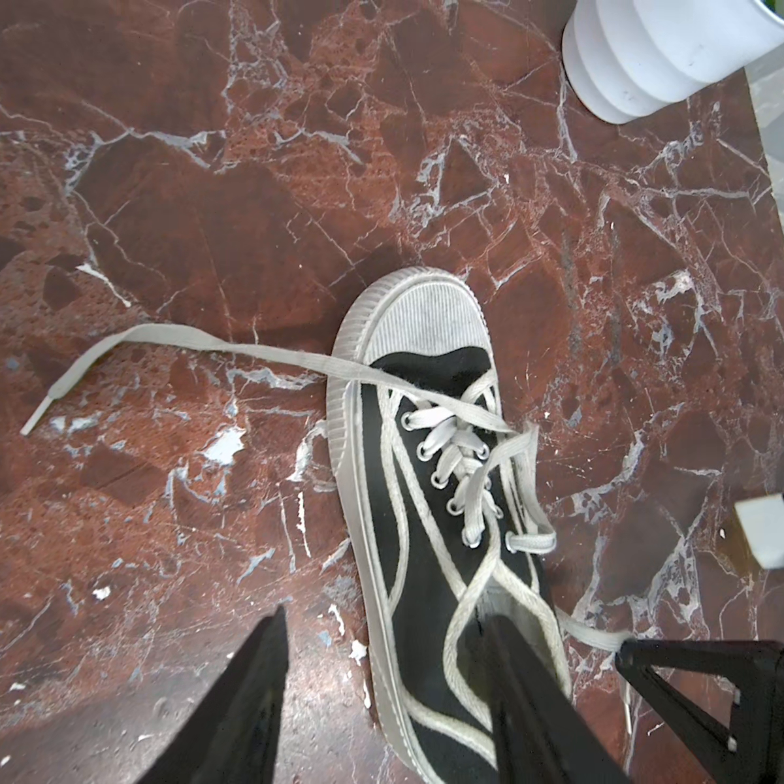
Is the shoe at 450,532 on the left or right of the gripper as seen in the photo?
Right, no doubt.
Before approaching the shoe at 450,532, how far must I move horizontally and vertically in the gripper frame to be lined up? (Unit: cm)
You'd move 3.1 centimeters right and 5.3 centimeters down.
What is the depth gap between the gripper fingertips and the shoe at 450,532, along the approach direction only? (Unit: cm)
The shoe at 450,532 is 8.8 centimeters ahead.
